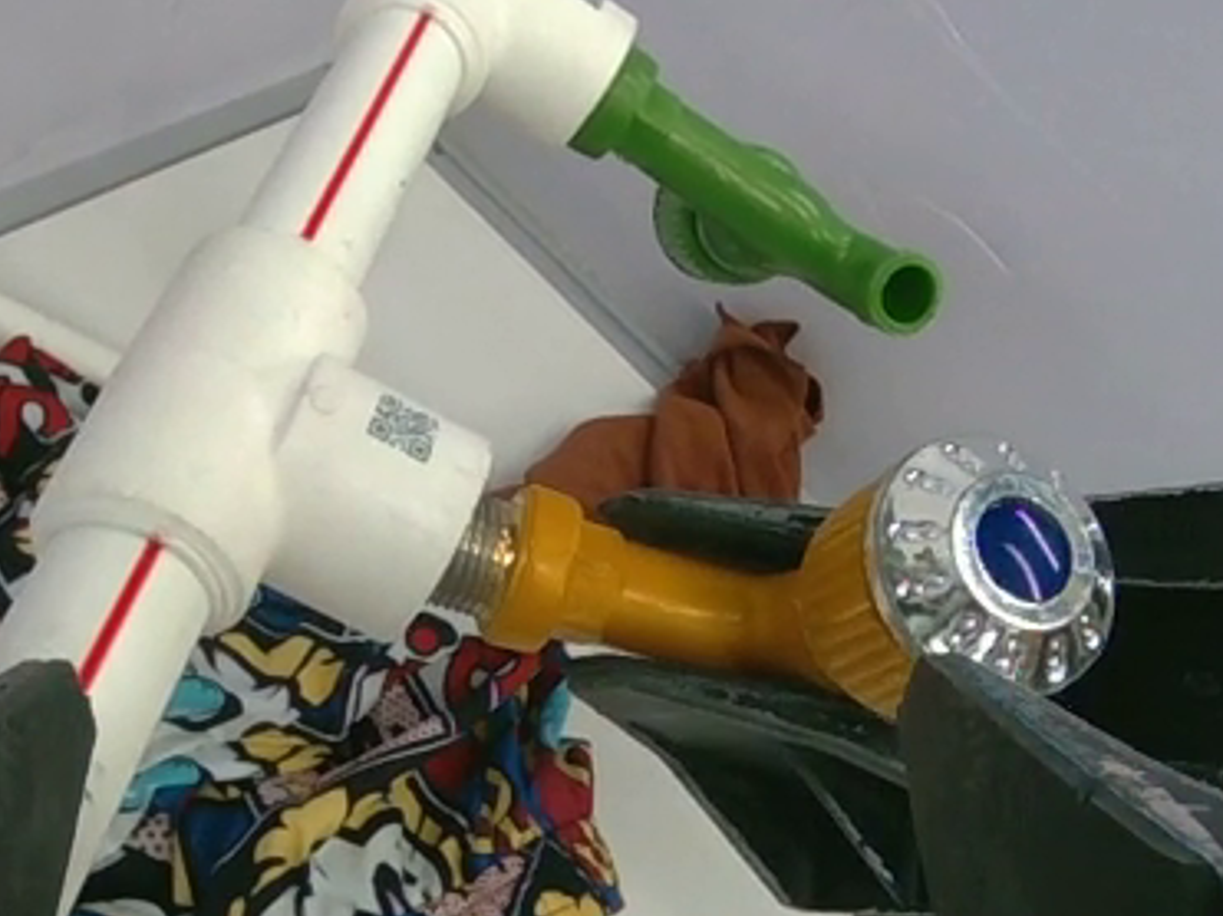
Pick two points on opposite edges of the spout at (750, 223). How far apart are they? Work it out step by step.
Real size ≈ 8.9 cm
Edge pixels: (594, 109), (897, 331)
Size in the image = √((897 − 594)² + (331 − 109)²) = 376 px
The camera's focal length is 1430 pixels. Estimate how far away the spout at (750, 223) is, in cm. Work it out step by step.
Depth = focal length × real size ÷ size in the image = 1430 × 8.9 ÷ 376 = 33.8 cm
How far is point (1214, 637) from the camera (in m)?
0.24
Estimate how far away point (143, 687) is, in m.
0.19
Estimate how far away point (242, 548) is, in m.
0.20
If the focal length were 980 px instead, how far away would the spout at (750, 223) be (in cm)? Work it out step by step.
Depth = focal length × real size ÷ size in the image = 980 × 8.9 ÷ 376 = 23.2 cm
